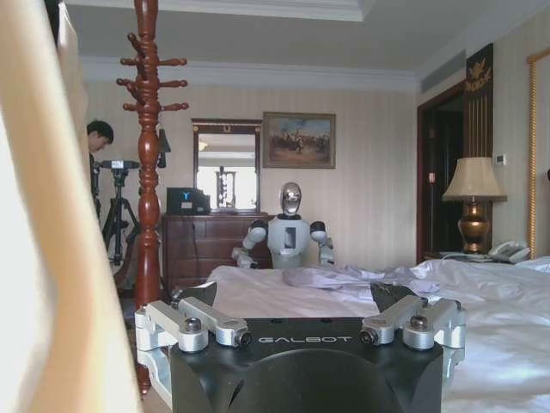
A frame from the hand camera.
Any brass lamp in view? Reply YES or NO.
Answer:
YES
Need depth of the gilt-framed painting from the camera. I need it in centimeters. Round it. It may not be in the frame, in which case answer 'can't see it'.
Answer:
374 centimeters
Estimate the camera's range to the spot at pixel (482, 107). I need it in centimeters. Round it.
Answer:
279 centimeters
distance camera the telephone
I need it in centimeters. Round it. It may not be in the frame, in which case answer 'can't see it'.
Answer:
223 centimeters
